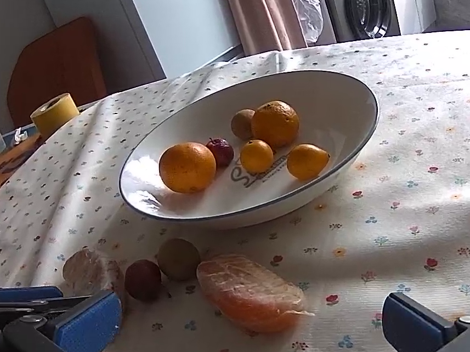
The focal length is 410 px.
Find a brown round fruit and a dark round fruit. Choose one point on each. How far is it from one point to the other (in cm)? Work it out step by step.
Brown round fruit: pixel (179, 258), depth ≈ 25.0 cm
Dark round fruit: pixel (143, 280), depth ≈ 24.3 cm
Gap in the image plane ≈ 2.5 cm
Depth gap = 25.0 - 24.3 = 0.7 cm
Total distance = √(gap in the image plane² + depth gap²) = √(2.5² + 0.7²) = 2.6 cm
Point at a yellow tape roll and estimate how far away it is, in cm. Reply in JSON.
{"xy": [54, 112], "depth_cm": 61.5}
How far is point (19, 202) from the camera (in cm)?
45.7
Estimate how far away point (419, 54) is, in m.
0.424
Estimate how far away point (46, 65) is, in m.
1.196
